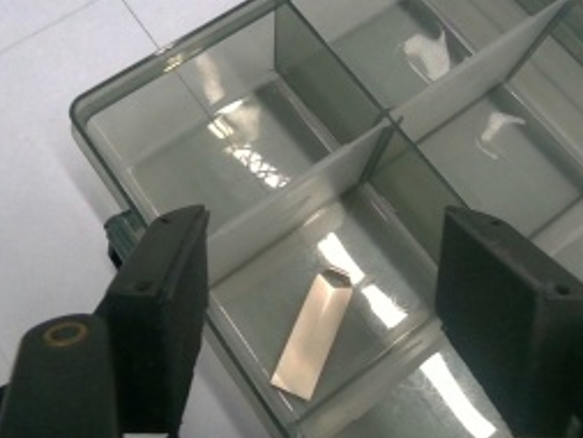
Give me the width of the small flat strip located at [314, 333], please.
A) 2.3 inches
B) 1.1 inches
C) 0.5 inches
C
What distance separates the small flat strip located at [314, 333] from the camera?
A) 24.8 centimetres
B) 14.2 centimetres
B
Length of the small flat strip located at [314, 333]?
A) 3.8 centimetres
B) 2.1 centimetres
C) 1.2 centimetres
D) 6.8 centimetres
A
